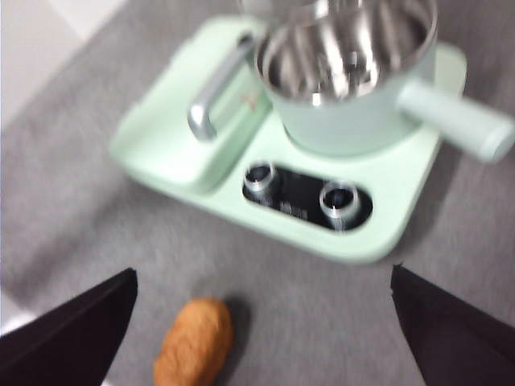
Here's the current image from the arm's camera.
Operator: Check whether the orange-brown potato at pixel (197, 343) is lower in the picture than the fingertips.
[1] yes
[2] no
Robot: 1
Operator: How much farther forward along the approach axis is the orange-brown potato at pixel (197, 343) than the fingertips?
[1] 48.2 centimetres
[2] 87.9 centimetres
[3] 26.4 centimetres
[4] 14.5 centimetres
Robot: 4
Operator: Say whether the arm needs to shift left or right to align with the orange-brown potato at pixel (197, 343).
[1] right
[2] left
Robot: 2
